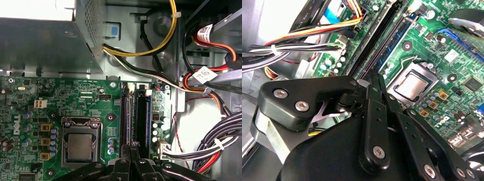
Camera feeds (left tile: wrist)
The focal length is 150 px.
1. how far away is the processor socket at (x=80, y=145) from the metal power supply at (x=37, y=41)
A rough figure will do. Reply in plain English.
They're about 6 inches apart.
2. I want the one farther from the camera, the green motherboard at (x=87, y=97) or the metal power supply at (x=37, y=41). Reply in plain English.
The green motherboard.
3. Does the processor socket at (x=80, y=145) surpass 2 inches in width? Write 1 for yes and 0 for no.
0
